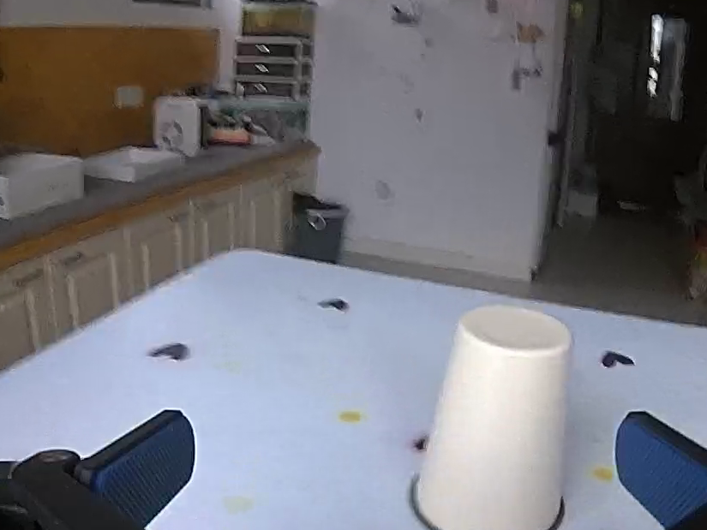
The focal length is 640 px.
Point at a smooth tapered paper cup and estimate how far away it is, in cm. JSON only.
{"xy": [500, 438], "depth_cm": 27.8}
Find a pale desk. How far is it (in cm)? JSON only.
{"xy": [270, 396], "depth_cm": 41.1}
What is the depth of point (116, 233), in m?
1.72
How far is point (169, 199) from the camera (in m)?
1.94
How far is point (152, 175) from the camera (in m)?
1.98
